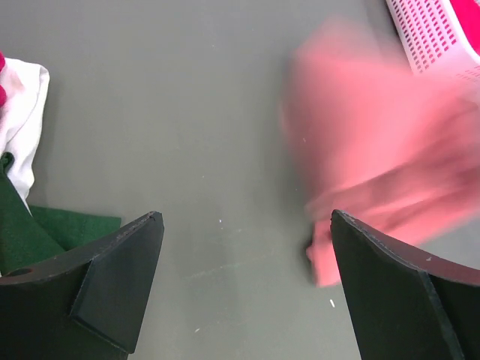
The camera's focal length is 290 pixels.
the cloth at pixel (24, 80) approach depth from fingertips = 11 cm
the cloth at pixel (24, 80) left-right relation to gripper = left
